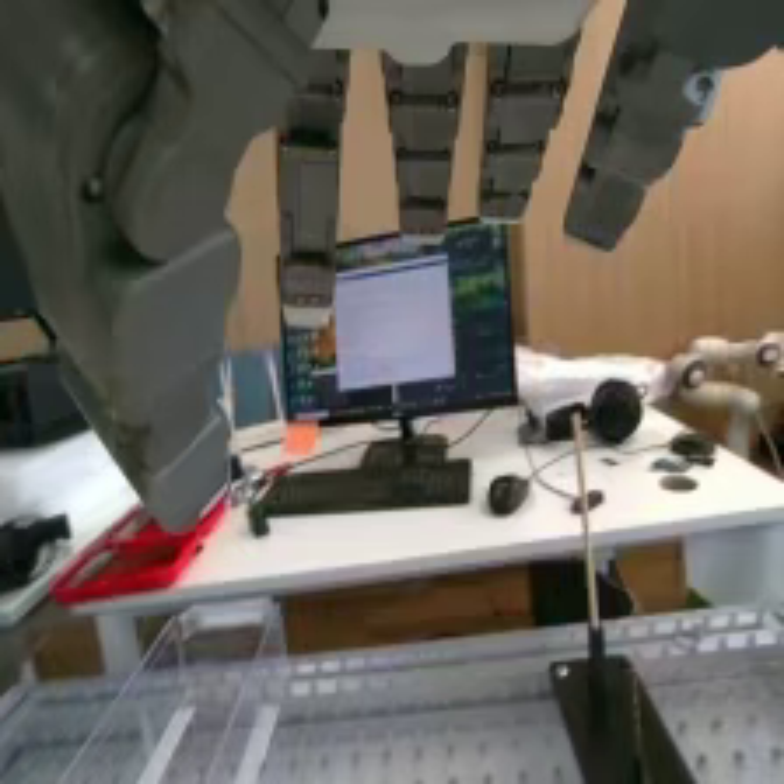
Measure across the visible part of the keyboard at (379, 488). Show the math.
Physical size ≈ 43.0 cm
Edge pixels: (263, 498), (469, 482)
Size in pixels = √((469 - 263)² + (498 - 482)²) = 207 px
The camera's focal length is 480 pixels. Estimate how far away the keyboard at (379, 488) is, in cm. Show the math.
Depth = focal length × physical size / size in pixels = 480 × 43.0 / 207 = 99.7 cm
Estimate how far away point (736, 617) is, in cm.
44.2
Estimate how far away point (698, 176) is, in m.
2.50
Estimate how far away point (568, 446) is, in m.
1.06
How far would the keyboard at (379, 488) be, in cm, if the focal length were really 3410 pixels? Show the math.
Depth = focal length × physical size / size in pixels = 3410 × 43.0 / 207 = 708.4 cm
